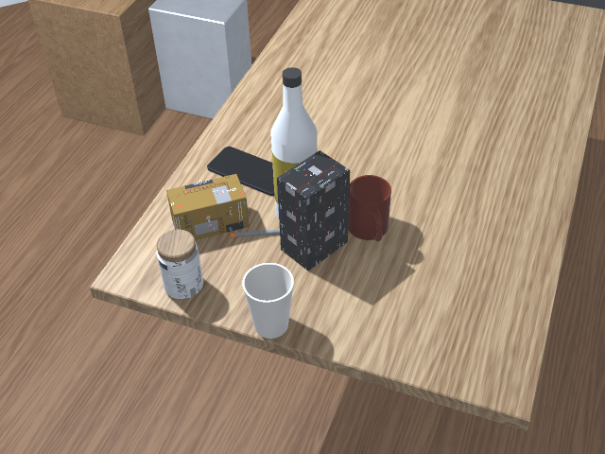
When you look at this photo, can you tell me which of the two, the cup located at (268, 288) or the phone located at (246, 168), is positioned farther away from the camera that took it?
The phone

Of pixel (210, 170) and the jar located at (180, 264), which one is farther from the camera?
Pixel (210, 170)

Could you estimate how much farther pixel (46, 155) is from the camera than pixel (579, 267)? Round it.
~0.4 m

